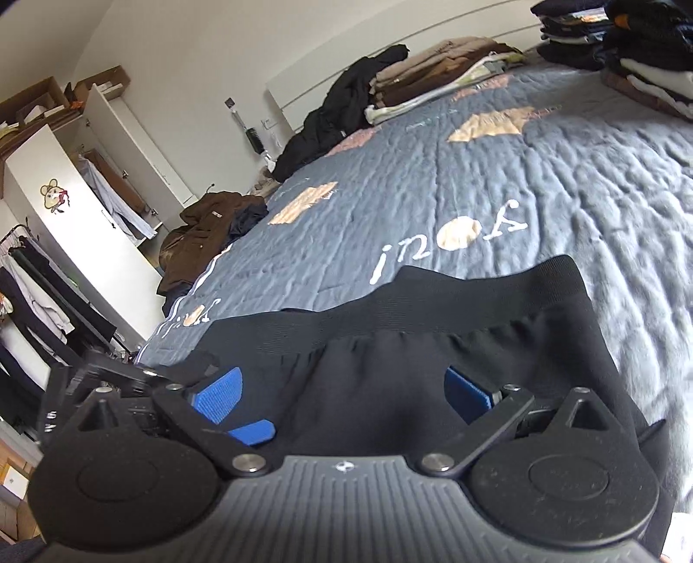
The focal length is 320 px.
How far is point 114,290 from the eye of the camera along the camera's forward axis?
5.160ft

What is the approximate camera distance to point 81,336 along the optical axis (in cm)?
146.6

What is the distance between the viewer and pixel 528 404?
0.077m

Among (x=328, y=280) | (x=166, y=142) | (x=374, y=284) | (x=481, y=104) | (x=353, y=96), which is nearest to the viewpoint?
(x=374, y=284)

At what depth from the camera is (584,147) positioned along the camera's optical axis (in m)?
0.320

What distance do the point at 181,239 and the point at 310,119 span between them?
0.804m

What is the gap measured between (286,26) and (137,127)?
55.36 inches

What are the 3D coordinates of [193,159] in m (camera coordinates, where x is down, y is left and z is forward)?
(-0.979, 1.102, 2.039)

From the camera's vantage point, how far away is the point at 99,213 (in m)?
1.514

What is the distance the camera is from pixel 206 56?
1.469m

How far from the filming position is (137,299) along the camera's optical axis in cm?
168.4

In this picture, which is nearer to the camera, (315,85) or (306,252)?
(306,252)

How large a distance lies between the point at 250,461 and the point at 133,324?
203.4 cm

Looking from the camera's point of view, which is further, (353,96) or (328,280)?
(353,96)

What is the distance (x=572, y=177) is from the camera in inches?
11.83

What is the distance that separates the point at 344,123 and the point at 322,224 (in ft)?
2.643

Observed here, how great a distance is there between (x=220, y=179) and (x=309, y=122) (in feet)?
3.535

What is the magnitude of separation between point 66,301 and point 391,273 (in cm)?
188.8

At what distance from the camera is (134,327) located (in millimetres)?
1650

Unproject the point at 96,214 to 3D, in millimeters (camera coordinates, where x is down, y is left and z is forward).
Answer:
(-475, 1500, 1497)

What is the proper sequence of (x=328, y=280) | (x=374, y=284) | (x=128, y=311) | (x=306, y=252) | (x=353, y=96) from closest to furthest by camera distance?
(x=374, y=284) < (x=328, y=280) < (x=306, y=252) < (x=353, y=96) < (x=128, y=311)

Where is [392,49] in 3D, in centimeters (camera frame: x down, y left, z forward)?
(-97.8, -19.5, 102.0)

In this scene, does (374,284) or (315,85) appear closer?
(374,284)
